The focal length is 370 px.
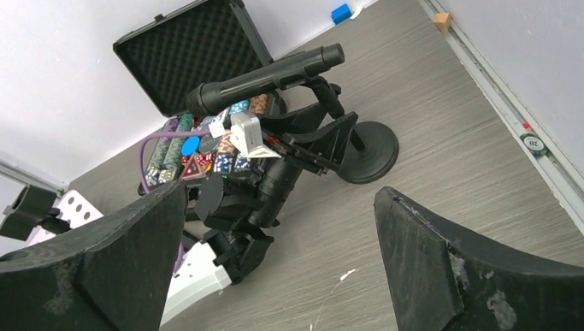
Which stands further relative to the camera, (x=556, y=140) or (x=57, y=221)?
(x=57, y=221)

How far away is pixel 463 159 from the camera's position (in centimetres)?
53.1

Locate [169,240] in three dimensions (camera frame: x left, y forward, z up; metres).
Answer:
(0.044, 0.132, -0.027)

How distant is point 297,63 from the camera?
45.4 cm

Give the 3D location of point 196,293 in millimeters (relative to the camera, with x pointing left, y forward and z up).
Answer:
(132, 513, -177)

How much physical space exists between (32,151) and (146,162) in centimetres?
37.1

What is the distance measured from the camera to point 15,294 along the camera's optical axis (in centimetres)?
5.7

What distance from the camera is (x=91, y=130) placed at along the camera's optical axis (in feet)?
3.31

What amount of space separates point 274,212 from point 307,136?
0.396ft

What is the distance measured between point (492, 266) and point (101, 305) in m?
0.08

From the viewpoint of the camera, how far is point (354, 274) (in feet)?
1.75

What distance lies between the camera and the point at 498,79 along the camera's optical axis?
610mm

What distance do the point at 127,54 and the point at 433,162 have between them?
2.194 ft

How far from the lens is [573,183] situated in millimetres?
493

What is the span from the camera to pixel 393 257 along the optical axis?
0.413 feet

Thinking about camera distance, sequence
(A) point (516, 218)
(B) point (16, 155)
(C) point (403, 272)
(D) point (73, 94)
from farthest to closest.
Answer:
(B) point (16, 155), (D) point (73, 94), (A) point (516, 218), (C) point (403, 272)

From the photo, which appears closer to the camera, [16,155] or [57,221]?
[57,221]
